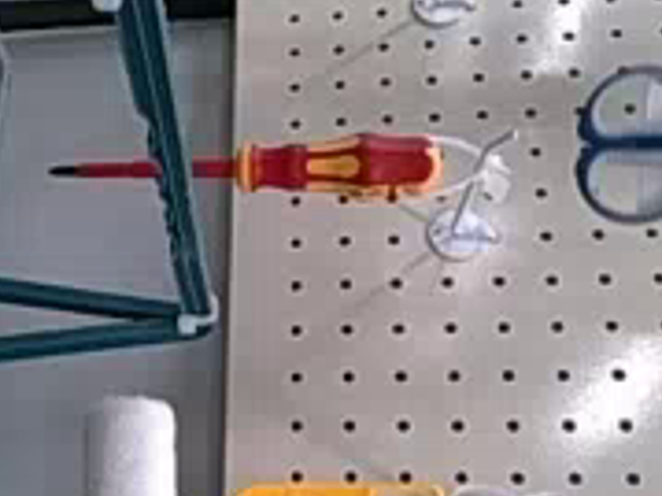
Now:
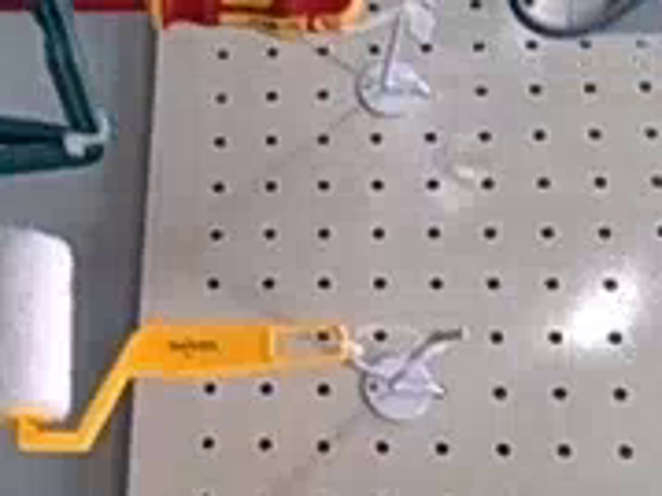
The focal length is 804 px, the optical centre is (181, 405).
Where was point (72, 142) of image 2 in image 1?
[185, 322]
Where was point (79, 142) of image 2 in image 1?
[192, 323]
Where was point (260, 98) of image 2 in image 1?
[333, 242]
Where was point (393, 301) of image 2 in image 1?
[472, 444]
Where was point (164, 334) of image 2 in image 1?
out of view
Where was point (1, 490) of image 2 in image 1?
out of view
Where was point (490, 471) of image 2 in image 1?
out of view
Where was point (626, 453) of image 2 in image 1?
out of view
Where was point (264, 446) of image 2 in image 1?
out of view
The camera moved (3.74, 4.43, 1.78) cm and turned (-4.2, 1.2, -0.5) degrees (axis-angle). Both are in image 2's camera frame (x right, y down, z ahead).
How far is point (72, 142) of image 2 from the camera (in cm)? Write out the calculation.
In image 1: (185, 322)
Lens distortion: small
Corrected for the turn = (185, 322) rotated by (4.2, -1.2, 0.5) degrees = (169, 262)
Parallax in y = 262 - 142 = 120 px
Pixels from centre = 262 - 405 = -143 px
Depth = (focal length · move down - pixels from centre · move ahead) / parallax = (804 · 4.43 - (-143) · 1.78) / 120 = (3561.72 - (-254.54)) / 120 = 3816.26 / 120 = 31.8 cm
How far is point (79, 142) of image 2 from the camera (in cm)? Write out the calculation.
In image 1: (192, 323)
Lens distortion: small
Corrected for the turn = (192, 323) rotated by (4.2, -1.2, 0.5) degrees = (176, 263)
Parallax in y = 263 - 142 = 121 px
Pixels from centre = 263 - 405 = -142 px
Depth = (focal length · move down - pixels from centre · move ahead) / parallax = (804 · 4.43 - (-142) · 1.78) / 121 = (3561.72 - (-252.76)) / 121 = 3814.48 / 121 = 31.5 cm
